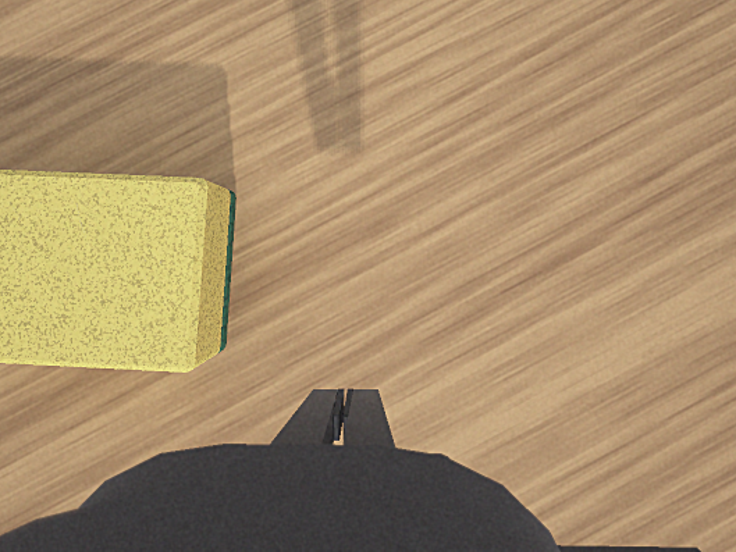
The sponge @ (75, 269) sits 9.7 cm from the gripper's fingertips.
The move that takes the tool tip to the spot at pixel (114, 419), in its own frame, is 9.3 cm left, 3.2 cm down and 4.7 cm forward.
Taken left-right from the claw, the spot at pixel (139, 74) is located 8.9 cm left.
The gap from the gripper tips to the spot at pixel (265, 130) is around 10.9 cm.
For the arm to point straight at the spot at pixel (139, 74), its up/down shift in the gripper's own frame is 10.4 cm up.
